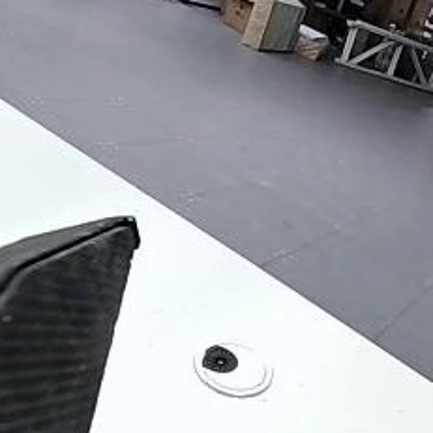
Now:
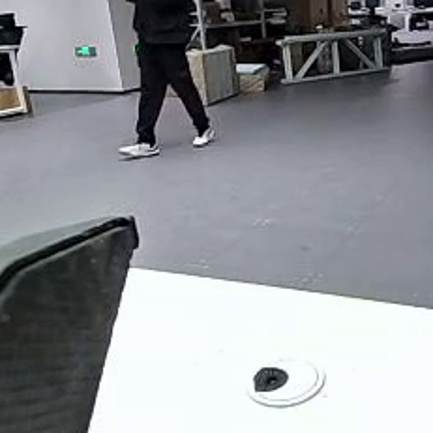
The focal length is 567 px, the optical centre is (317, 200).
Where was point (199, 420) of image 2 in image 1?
[141, 367]
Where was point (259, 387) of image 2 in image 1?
[207, 363]
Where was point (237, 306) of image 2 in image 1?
[216, 271]
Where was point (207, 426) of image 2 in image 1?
[146, 375]
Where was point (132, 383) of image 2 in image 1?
hidden
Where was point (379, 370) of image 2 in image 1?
[321, 393]
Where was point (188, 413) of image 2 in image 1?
[134, 355]
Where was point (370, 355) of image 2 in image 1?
[318, 374]
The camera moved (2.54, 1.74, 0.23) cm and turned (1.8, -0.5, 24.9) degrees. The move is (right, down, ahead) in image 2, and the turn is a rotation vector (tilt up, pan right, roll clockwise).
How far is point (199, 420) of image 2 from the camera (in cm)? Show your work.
In image 1: (141, 367)
Lens distortion: small
Corrected for the turn = (141, 367) rotated by (-1.8, 0.5, -24.9) degrees = (235, 444)
Shift in x = 235 − 199 = 36 px
Pixels from centre = 235 − 317 = -82 px
Depth = (focal length × move right − pixels from centre × move ahead) / shift = (567 × 2.54 − (-82) × 0.23) / 36 = (1440.18 − (-18.86)) / 36 = 1459.04 / 36 = 40.5 cm
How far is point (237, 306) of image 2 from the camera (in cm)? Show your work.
In image 1: (216, 271)
Lens distortion: small
Corrected for the turn = (216, 271) rotated by (-1.8, 0.5, -24.9) degrees = (264, 324)
Shift in x = 264 − 237 = 27 px
Pixels from centre = 264 − 317 = -53 px
Depth = (focal length × move right − pixels from centre × move ahead) / shift = (567 × 2.54 − (-53) × 0.23) / 27 = (1440.18 − (-12.19)) / 27 = 1452.37 / 27 = 53.8 cm
